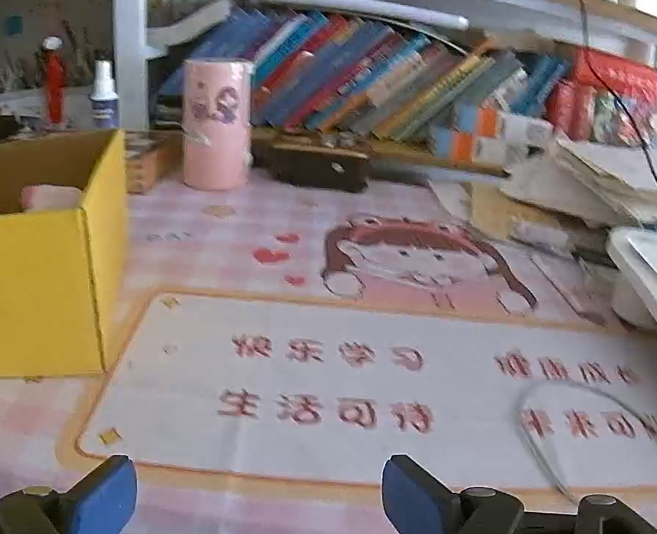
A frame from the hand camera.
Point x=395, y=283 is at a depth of 19.6in.
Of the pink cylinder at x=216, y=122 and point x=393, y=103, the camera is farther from point x=393, y=103.
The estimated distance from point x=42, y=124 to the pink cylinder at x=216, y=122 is 17.5in.
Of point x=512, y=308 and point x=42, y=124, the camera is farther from point x=42, y=124.
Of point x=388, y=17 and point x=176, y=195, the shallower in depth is point x=176, y=195.
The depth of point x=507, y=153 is 31.0in.
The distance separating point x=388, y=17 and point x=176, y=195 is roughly 16.4in.
